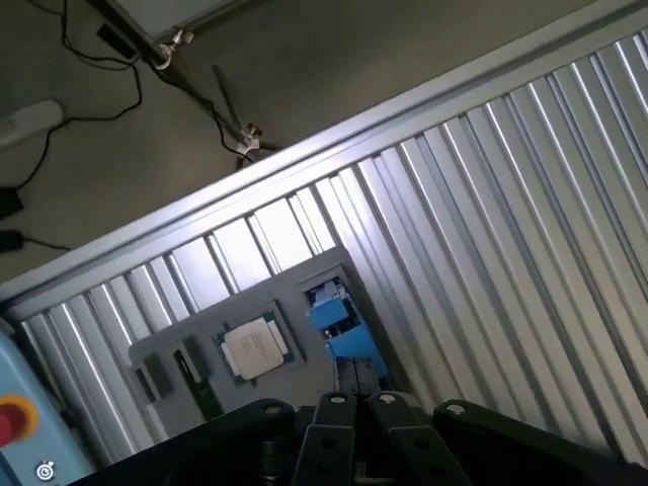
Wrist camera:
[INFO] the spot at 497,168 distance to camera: 34 centimetres
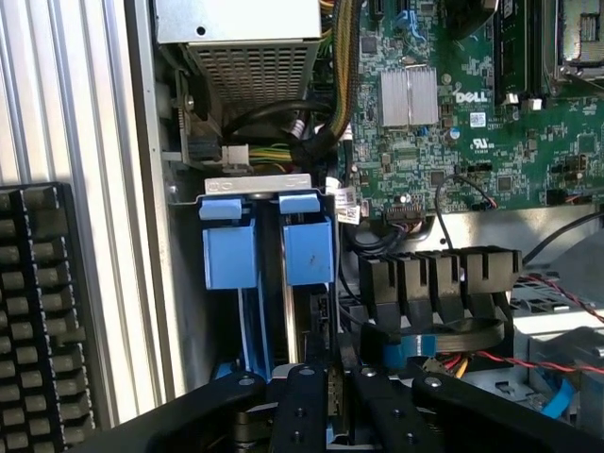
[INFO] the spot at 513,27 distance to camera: 28 centimetres
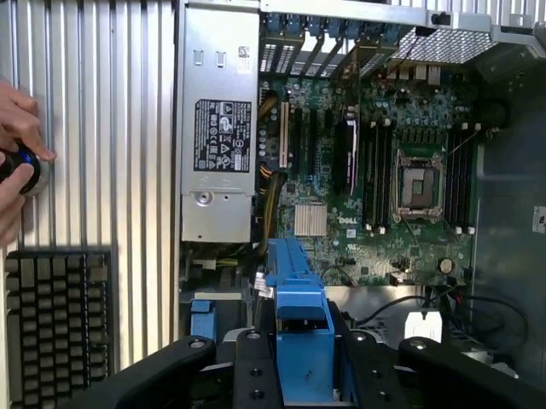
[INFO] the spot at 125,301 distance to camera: 47 centimetres
